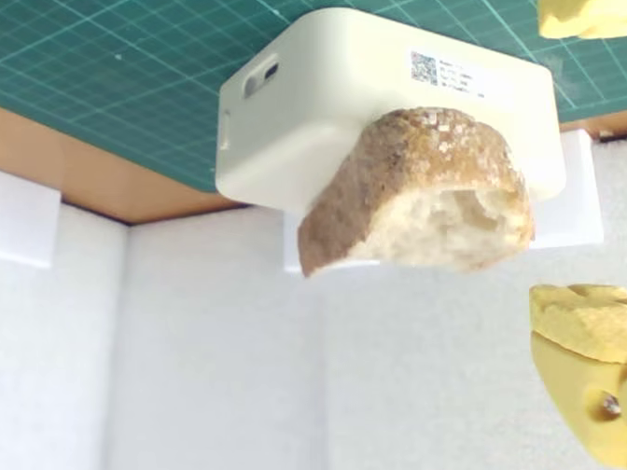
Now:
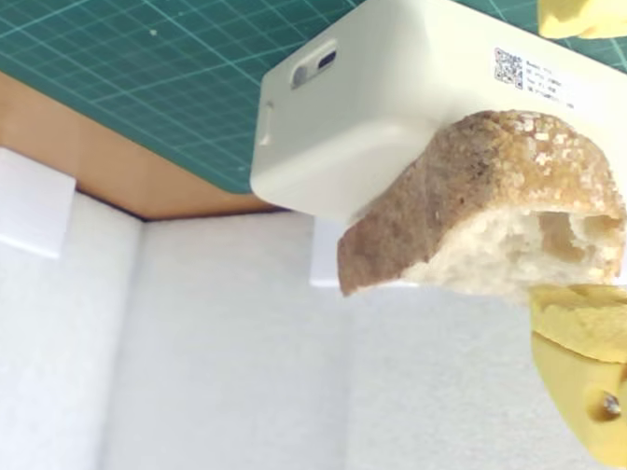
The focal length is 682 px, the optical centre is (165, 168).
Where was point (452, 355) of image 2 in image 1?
[413, 324]
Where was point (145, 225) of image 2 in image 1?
[130, 229]
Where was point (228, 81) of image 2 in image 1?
[190, 94]
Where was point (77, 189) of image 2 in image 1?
[63, 201]
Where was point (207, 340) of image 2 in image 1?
[195, 332]
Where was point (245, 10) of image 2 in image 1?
[197, 34]
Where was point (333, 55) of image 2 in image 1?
[276, 67]
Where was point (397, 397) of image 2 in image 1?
[369, 366]
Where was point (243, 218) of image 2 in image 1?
[220, 215]
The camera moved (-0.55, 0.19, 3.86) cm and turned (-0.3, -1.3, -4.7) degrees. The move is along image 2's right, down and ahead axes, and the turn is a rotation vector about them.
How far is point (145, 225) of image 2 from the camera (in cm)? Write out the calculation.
Match in image 1: (130, 229)
Lens distortion: small
With the camera's turn undone = (130, 229) rotated by (0.3, 1.3, 4.7) degrees = (141, 223)
Parallax in x = 141 - 145 = -4 px, too small to triangulate
Depth ≈ 62.6 cm
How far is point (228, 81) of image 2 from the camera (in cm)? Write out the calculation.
Match in image 1: (190, 94)
Lens distortion: small
With the camera's turn undone = (190, 94) rotated by (0.3, 1.3, 4.7) degrees = (212, 93)
Parallax in x = 212 - 228 = -16 px
Pixels from centre = 212 - 165 = 47 px
Depth = (focal length · move right - pixels from centre · move ahead) / parallax = (682 · (-0.55) - 47 · 3.86) / (-16) = (-375.1 - 181.42) / (-16) = -556.52 / (-16) = 34.8 cm
